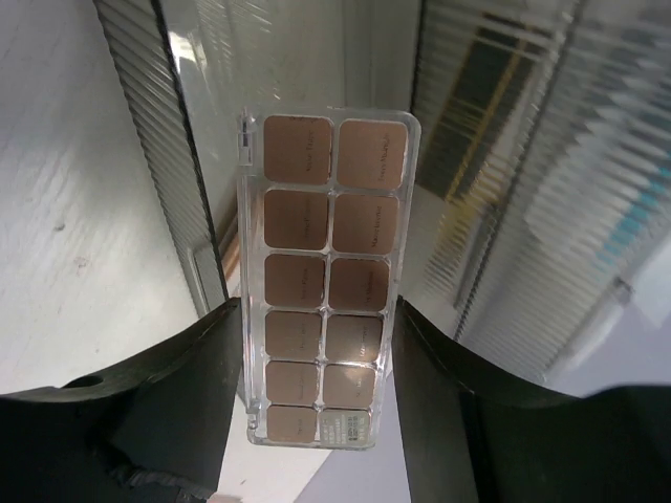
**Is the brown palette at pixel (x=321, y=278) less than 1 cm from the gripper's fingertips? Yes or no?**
No.

